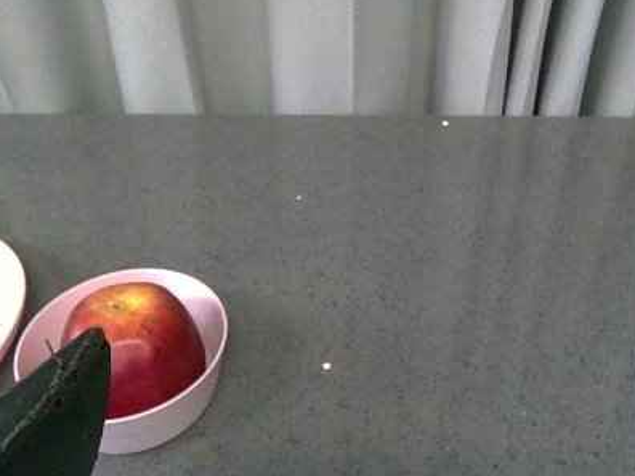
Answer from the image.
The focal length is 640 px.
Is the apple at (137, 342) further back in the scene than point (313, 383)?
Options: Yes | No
No
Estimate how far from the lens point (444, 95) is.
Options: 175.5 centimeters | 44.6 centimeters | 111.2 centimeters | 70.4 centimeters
70.4 centimeters
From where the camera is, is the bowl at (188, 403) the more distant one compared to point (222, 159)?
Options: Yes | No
No
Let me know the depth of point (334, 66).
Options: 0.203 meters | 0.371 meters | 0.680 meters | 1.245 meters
0.680 meters
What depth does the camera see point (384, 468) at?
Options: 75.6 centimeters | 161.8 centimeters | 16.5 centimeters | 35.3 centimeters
35.3 centimeters
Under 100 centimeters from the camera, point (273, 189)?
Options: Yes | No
Yes
